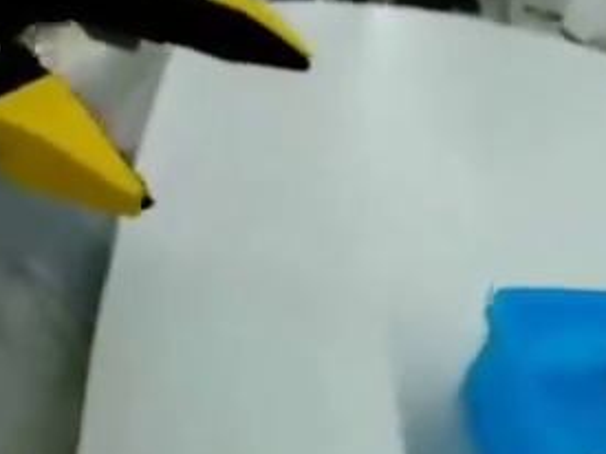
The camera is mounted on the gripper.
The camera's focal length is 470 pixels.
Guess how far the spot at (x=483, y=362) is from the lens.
approx. 169 mm

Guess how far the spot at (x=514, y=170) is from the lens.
approx. 326 mm

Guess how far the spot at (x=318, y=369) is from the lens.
approx. 193 mm

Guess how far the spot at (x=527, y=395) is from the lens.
approx. 131 mm

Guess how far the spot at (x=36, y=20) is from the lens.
approx. 163 mm

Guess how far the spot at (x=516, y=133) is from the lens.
approx. 375 mm

